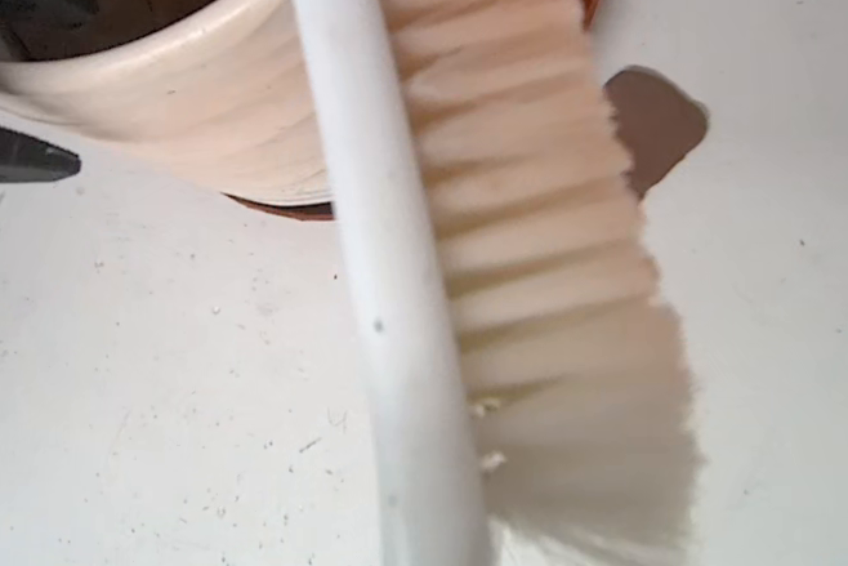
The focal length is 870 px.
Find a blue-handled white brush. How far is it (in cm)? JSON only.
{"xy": [518, 328], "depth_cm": 8.6}
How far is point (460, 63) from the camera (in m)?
0.09
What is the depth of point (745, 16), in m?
0.33
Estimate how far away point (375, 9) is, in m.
0.09
